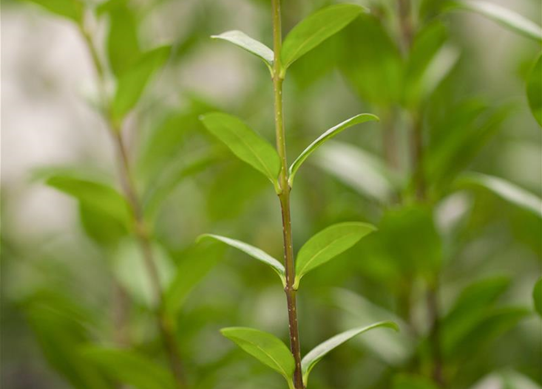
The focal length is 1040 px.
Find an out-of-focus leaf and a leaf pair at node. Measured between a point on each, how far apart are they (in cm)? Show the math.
Out-of-focus leaf: pixel (461, 142), depth ≈ 60.3 cm
Leaf pair at node: pixel (309, 250), depth ≈ 45.9 cm
Difference across the image ≈ 10.8 cm
Depth difference = 60.3 - 45.9 = 14.4 cm
Total distance = √(difference across the image² + depth difference²) = √(10.8² + 14.4²) = 18.0 cm
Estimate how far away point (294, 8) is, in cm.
81.8
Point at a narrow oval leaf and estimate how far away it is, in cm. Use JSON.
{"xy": [325, 139], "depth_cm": 43.6}
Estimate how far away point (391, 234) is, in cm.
59.8
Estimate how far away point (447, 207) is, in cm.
71.2
